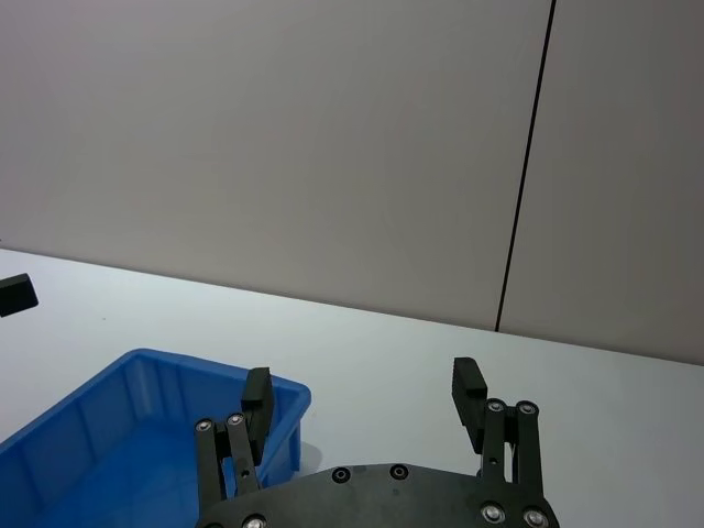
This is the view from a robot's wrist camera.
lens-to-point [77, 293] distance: 63.8 centimetres.
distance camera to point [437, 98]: 49.2 centimetres.
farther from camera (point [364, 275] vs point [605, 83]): Point [364, 275].
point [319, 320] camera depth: 58.6 centimetres.
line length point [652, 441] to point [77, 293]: 73.6 centimetres.
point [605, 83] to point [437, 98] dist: 17.0 centimetres.
